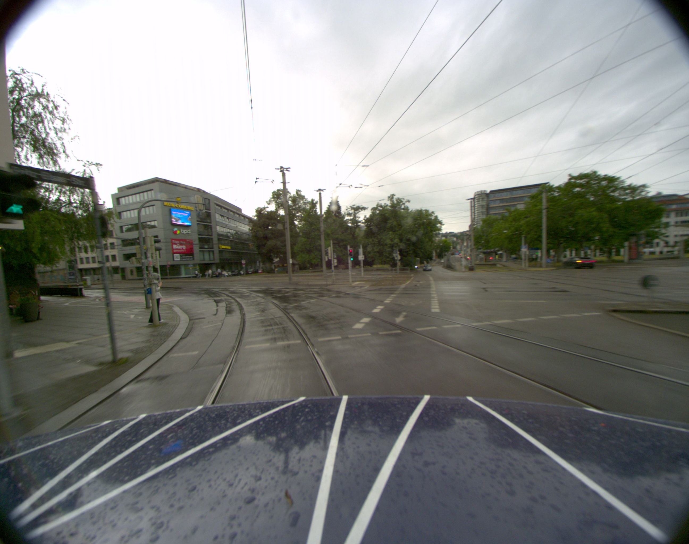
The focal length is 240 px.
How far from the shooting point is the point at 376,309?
9.59 m

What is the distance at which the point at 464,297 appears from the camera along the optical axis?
1205 centimetres

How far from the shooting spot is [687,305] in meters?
8.06

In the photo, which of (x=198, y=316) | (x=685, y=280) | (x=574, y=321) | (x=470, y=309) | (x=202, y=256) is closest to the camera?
(x=574, y=321)

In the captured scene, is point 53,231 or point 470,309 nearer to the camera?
point 470,309

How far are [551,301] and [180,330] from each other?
1401 centimetres

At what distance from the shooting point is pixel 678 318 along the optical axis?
5.90 m

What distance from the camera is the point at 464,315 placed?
25.4 feet

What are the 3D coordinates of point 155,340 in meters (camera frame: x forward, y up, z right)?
(6.46, -1.76, -5.09)

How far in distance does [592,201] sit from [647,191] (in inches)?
243

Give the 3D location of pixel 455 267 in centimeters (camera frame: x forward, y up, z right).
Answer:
(4554, 136, 2069)

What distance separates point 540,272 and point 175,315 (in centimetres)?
3452

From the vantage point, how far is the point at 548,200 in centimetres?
4215

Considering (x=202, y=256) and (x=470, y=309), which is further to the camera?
(x=202, y=256)

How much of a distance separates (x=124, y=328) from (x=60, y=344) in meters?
1.62

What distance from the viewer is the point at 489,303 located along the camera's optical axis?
9801 millimetres

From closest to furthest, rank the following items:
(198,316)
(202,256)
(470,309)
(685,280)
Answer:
1. (470,309)
2. (198,316)
3. (685,280)
4. (202,256)

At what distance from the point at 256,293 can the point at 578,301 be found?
18049 mm

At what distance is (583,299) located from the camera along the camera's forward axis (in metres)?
10.3

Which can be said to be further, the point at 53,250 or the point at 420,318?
the point at 53,250

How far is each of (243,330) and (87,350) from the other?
3445 millimetres

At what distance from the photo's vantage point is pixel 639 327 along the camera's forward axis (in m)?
5.50

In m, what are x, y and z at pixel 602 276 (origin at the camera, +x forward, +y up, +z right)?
(20.22, -0.17, 21.44)
